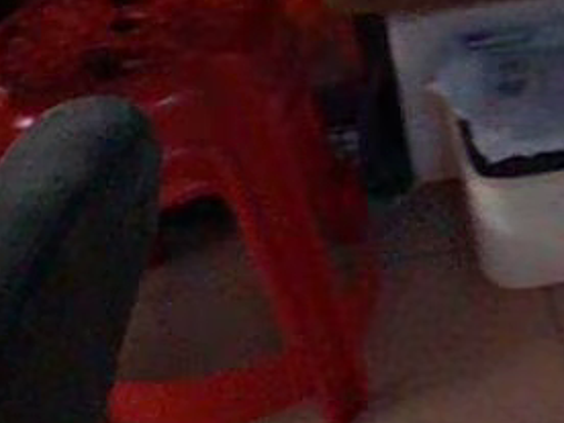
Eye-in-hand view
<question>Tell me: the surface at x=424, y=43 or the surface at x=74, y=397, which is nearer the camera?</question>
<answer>the surface at x=74, y=397</answer>
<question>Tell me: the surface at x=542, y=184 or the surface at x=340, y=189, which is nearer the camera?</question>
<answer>the surface at x=542, y=184</answer>
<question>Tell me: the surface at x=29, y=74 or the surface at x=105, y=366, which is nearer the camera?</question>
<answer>the surface at x=105, y=366</answer>
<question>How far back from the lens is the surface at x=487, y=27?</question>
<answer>996 mm</answer>
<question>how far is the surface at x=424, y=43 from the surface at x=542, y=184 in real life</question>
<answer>249 mm</answer>
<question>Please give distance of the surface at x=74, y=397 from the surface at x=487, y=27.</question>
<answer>988 mm</answer>
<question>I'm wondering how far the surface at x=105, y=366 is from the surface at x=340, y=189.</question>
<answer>995 mm</answer>
